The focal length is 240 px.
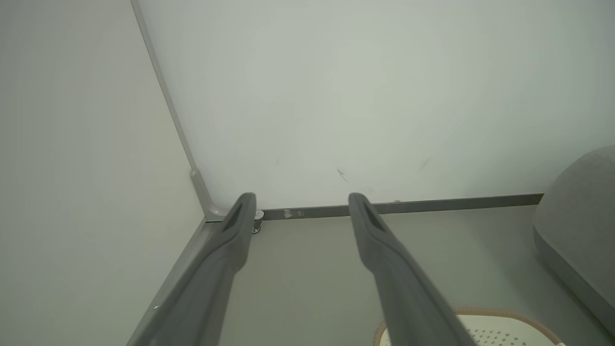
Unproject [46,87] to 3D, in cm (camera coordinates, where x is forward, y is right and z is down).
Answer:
(35.6, -42.2, -12.9)

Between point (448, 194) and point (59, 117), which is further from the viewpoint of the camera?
point (448, 194)

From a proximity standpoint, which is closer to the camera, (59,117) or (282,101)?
(59,117)

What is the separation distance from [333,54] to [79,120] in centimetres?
55.8

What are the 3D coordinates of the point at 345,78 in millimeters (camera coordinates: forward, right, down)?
(627, 102, -236)

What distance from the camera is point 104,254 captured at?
440 mm

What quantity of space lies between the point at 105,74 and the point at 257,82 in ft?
1.089

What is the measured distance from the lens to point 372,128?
2.260 ft

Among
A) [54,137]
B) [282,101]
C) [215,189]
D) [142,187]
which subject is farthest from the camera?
[215,189]

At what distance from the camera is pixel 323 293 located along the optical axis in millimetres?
593

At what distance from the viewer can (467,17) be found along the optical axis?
54.5cm

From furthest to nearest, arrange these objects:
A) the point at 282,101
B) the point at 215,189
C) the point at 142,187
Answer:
the point at 215,189
the point at 282,101
the point at 142,187

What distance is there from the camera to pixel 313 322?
0.531 m

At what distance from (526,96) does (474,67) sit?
18.6cm

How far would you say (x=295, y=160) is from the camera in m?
0.745

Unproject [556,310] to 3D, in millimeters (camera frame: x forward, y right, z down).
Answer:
(487, 560, 324)

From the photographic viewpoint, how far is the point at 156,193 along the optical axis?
58.5cm

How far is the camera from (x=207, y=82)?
25.34 inches

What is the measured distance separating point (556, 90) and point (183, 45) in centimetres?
101.8

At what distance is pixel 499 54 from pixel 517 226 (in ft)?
1.728

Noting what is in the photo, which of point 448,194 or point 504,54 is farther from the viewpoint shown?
point 448,194

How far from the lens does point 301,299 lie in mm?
585

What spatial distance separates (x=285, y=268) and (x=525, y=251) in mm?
681
